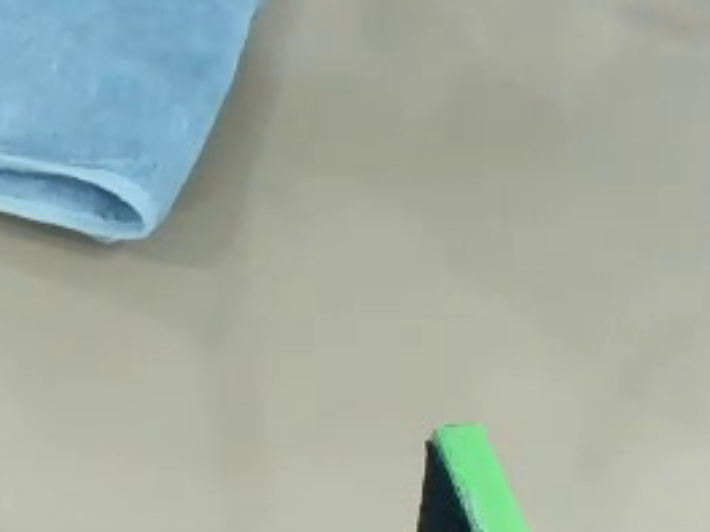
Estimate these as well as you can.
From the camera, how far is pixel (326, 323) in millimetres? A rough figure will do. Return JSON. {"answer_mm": 409}
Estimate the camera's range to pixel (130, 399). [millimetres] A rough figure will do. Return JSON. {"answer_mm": 377}
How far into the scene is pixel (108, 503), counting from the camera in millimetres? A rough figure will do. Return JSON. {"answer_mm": 359}
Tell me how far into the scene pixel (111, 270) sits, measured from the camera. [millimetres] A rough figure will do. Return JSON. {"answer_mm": 397}
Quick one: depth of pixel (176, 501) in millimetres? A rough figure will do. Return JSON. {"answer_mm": 366}
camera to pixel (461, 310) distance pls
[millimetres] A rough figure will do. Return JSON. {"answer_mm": 426}
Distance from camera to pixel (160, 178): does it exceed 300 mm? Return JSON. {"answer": true}
